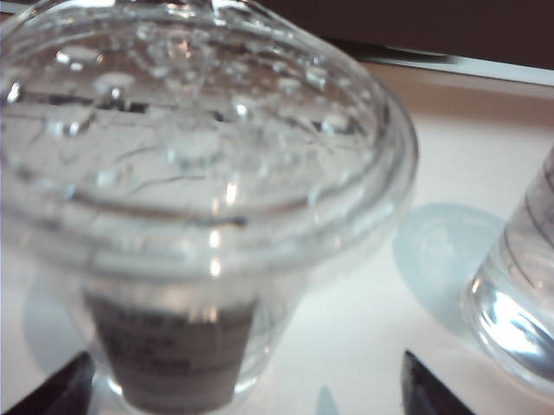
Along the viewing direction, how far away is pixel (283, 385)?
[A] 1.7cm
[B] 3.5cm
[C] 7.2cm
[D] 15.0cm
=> D
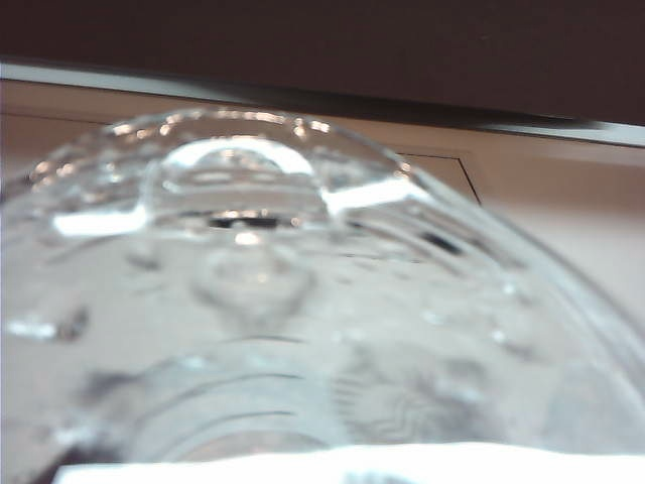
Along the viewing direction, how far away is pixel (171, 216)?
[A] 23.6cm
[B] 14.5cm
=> A
